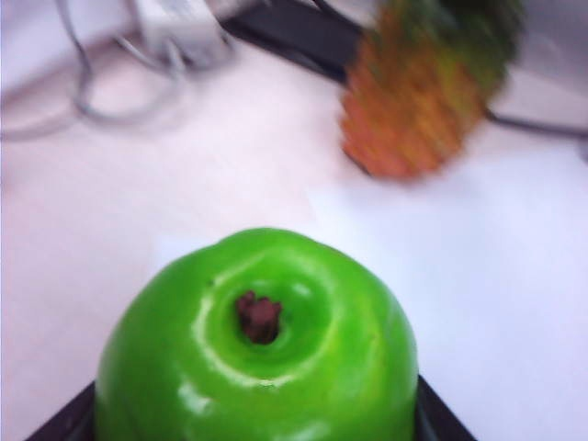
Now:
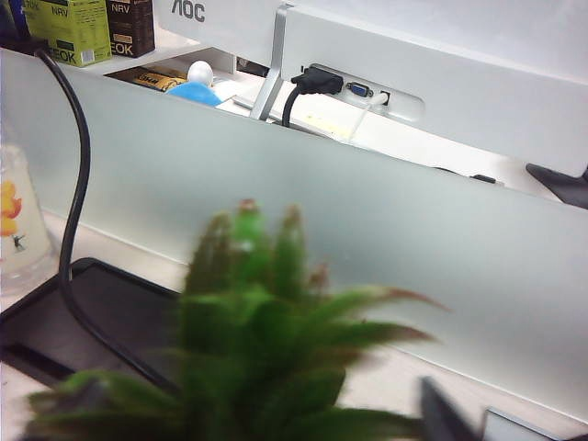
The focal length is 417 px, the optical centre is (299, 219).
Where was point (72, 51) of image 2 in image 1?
out of view
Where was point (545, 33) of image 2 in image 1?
out of view
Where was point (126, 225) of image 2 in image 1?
out of view
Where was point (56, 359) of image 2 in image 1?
[272, 36]
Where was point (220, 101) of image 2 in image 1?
out of view
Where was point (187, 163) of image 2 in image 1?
out of view
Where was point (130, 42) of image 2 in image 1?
out of view
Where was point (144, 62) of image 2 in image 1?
out of view
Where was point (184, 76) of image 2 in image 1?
out of view
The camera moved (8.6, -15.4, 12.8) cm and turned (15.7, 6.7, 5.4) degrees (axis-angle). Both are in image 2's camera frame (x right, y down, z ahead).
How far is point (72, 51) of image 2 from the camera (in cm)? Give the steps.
Match in image 1: out of view, so can't triangulate
Depth by eye ≈ 57.7 cm
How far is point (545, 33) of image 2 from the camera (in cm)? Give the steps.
Match in image 1: out of view, so can't triangulate
Depth by eye ≈ 31.9 cm
